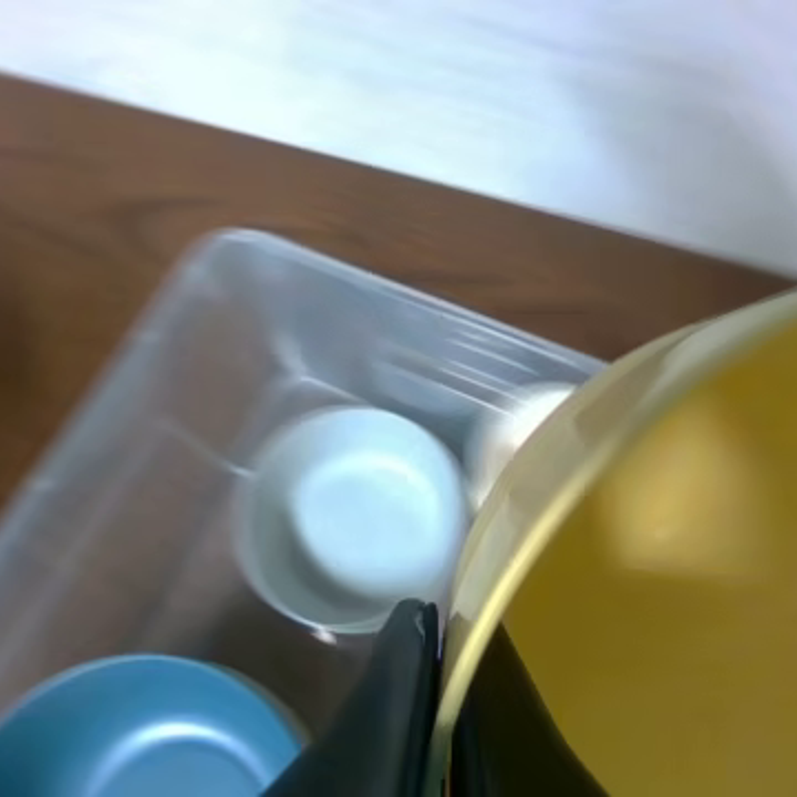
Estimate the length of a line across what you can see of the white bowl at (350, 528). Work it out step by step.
Actual size ≈ 12.5 cm
Edge pixels: (321, 625), (387, 412)
Apparent size = √((387 - 321)² + (625 - 412)²) = 223 px
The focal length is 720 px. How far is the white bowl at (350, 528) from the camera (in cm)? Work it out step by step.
Distance = focal length × actual size / apparent size = 720 × 12.5 / 223 = 40.4 cm
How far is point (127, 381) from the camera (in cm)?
33.3
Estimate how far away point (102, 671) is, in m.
0.314
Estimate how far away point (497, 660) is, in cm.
7.8
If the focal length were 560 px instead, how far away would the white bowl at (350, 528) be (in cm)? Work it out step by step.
Distance = focal length × actual size / apparent size = 560 × 12.5 / 223 = 31.4 cm
